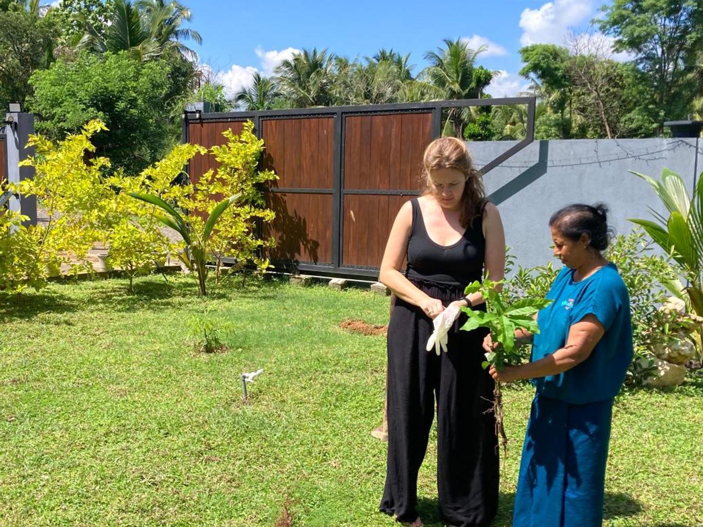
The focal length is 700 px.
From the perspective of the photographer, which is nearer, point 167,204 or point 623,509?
point 623,509

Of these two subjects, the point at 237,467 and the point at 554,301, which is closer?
the point at 554,301

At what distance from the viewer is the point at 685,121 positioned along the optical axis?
8.18 m

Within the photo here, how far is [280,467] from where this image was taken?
4133 mm

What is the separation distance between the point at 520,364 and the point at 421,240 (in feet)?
2.39

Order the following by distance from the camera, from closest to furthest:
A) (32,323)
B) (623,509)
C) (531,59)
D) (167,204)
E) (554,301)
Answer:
(554,301)
(623,509)
(32,323)
(167,204)
(531,59)

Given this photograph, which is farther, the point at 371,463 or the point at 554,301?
the point at 371,463

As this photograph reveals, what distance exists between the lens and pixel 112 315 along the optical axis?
8.21 m

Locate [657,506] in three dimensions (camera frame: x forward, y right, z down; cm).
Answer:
(388, 163, 130)

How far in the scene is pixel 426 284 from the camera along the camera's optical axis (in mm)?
3414

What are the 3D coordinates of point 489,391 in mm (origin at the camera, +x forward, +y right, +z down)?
(3383, 649, 607)

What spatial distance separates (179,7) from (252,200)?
27412 mm

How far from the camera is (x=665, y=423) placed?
520cm

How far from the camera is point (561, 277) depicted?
3.22 m

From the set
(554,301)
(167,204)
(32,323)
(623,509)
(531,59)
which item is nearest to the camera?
(554,301)

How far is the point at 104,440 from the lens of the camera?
4404mm

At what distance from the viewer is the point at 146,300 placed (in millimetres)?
9096

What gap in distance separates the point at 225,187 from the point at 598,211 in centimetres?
821

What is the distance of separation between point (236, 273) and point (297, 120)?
2635 millimetres

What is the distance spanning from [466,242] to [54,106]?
1927cm

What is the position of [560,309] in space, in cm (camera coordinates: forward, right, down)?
(306, 88, 19)

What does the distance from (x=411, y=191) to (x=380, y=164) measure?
0.63 meters

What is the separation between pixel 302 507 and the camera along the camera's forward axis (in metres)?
3.62
